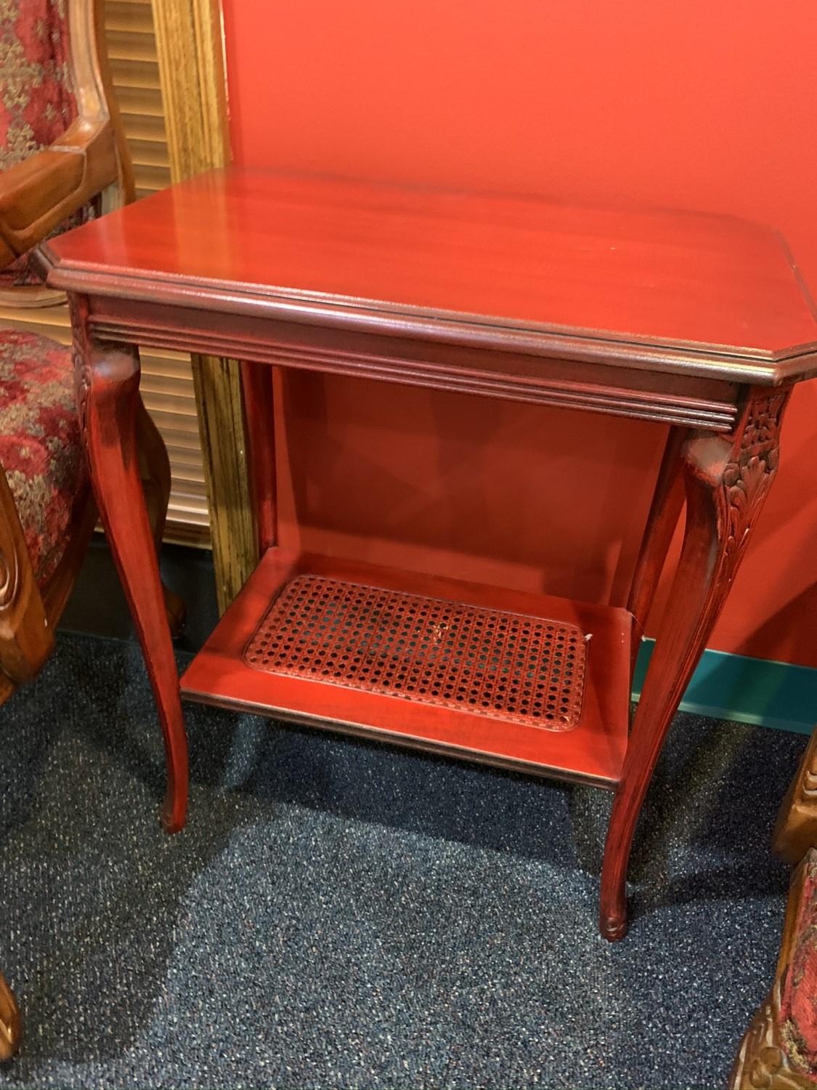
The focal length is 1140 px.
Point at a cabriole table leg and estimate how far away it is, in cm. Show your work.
Position in the image: (692, 606)
Opposite edges: (605, 933), (757, 388)
Apparent span = sqrt((757 - 605)**2 + (933 - 388)**2) = 566 px
Real span ~ 52.5 cm
Depth = focal length * real span / apparent span = 1140 * 52.5 / 566 = 105.7 cm
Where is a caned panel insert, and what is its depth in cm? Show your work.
Position in the image: (424, 650)
Opposite edges: (261, 623), (584, 679)
Apparent span = sqrt((584 - 261)**2 + (679 - 623)**2) = 328 px
Real span ~ 40.5 cm
Depth = focal length * real span / apparent span = 1140 * 40.5 / 328 = 140.8 cm
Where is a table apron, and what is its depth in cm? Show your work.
Position in the image: (425, 363)
Opposite edges: (87, 320), (736, 407)
Apparent span = sqrt((736 - 87)**2 + (407 - 320)**2) = 655 px
Real span ~ 58.4 cm
Depth = focal length * real span / apparent span = 1140 * 58.4 / 655 = 101.6 cm
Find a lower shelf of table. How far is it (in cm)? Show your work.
Position in the image: (426, 663)
Opposite edges: (217, 627), (629, 699)
Apparent span = sqrt((629 - 217)**2 + (699 - 627)**2) = 418 px
Real span ~ 50.8 cm
Depth = focal length * real span / apparent span = 1140 * 50.8 / 418 = 138.5 cm
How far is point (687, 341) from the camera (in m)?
0.960
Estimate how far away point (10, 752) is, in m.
1.484
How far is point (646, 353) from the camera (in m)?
0.961
